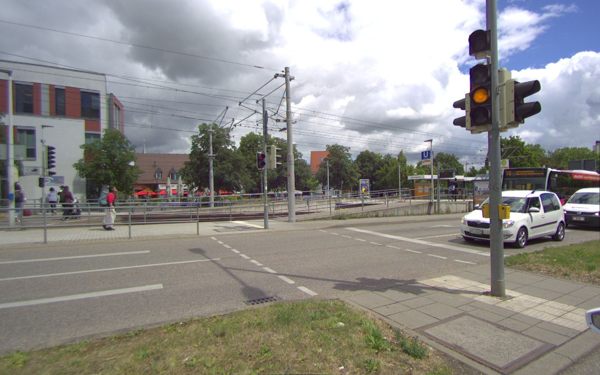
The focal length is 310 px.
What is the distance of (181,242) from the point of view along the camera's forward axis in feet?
27.3

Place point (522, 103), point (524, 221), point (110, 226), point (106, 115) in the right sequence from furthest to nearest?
1. point (106, 115)
2. point (110, 226)
3. point (524, 221)
4. point (522, 103)

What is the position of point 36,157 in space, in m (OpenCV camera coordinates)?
(-24.72, -2.84, 28.56)

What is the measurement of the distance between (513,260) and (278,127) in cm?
1105

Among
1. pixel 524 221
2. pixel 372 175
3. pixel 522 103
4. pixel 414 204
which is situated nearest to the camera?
pixel 522 103

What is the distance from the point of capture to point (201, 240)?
8.79 m

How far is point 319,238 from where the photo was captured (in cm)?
945

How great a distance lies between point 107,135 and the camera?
28359 mm

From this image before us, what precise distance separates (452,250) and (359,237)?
2.77 metres

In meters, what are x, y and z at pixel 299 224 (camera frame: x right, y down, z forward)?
(-0.11, 1.34, 12.18)

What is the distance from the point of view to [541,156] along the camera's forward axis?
74.4 metres

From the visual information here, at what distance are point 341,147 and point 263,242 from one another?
35.9m

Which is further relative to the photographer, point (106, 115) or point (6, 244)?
point (106, 115)

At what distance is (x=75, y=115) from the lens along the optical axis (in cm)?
3005

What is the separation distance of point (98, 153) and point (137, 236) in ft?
74.6

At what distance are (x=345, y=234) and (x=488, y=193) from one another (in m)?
6.31

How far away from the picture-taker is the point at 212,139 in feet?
104

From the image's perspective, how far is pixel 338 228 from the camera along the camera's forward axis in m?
11.8

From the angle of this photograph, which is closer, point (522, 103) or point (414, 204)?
point (522, 103)

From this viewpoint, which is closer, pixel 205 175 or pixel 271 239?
pixel 271 239

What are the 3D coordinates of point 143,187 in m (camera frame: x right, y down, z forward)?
(-27.58, -0.28, 53.33)

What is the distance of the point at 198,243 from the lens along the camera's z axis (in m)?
8.18

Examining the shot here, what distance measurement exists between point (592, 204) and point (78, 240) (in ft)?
62.6
